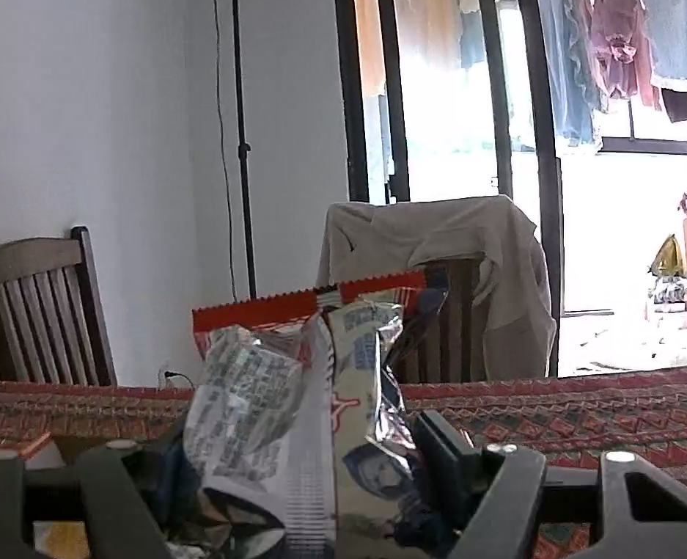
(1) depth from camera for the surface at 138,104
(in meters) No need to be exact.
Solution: 1.54 meters
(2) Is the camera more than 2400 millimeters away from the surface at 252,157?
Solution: No
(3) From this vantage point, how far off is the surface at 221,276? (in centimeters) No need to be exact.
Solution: 198 centimeters
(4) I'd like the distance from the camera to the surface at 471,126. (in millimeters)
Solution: 2041 millimeters
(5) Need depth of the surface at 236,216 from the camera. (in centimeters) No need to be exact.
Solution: 190 centimeters
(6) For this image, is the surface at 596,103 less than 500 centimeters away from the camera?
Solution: Yes
